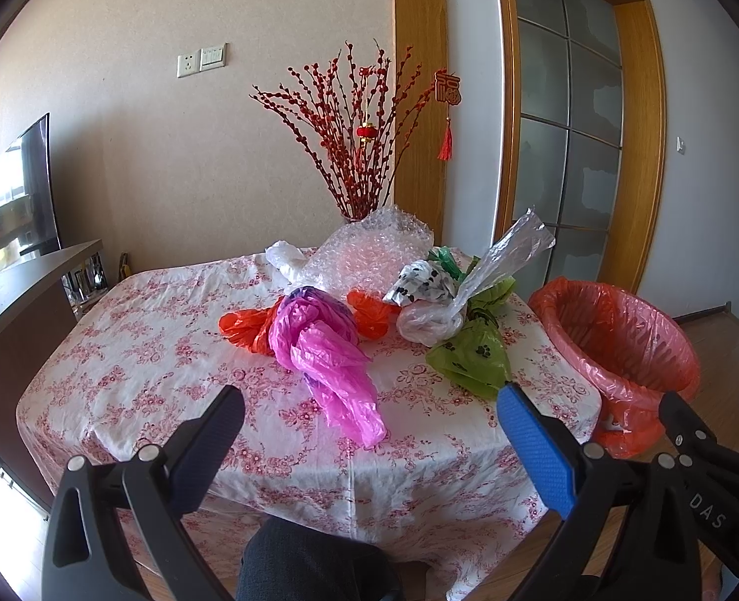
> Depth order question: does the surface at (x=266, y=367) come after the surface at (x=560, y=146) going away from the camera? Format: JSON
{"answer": false}
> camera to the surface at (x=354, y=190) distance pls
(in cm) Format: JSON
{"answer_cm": 61.0}
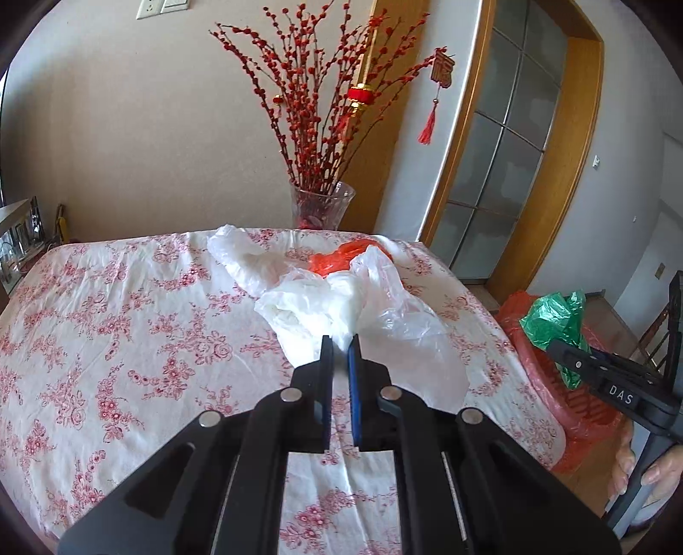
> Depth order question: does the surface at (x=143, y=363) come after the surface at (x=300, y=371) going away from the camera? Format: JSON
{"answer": true}
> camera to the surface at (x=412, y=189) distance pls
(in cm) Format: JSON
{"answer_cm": 84.1}
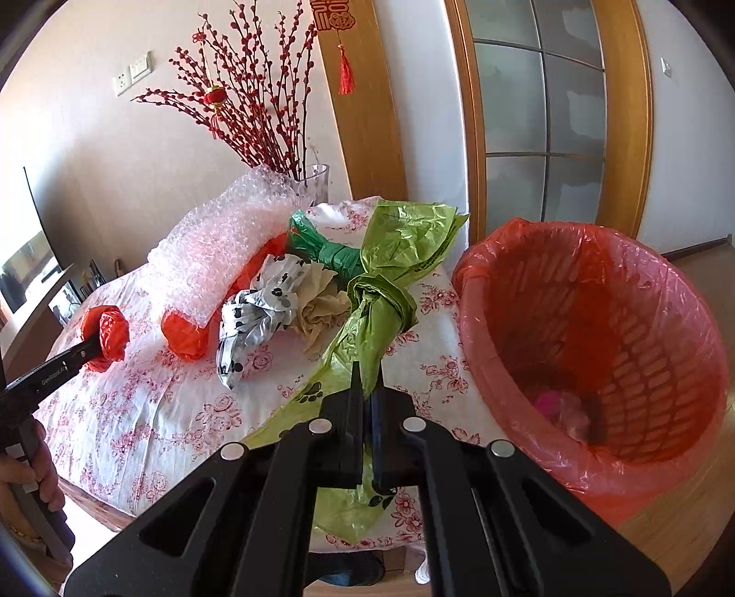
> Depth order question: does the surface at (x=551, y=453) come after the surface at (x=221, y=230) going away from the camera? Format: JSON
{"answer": false}
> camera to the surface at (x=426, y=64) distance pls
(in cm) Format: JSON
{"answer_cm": 56.3}
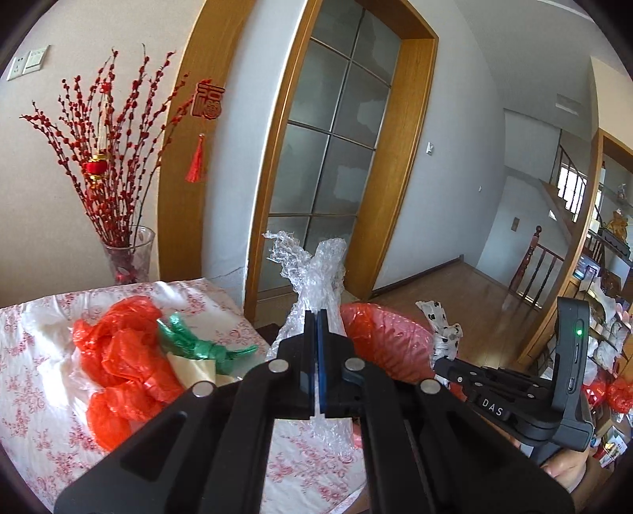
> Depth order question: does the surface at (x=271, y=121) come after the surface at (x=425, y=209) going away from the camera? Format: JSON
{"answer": false}
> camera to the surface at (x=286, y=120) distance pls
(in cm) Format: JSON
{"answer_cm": 77.0}
